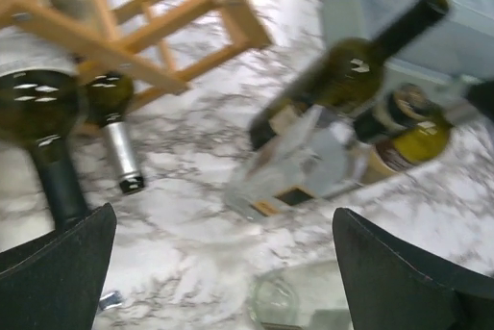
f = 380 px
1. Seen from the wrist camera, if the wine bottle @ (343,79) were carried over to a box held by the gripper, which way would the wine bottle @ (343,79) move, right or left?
Left
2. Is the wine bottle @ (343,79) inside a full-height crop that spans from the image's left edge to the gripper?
No
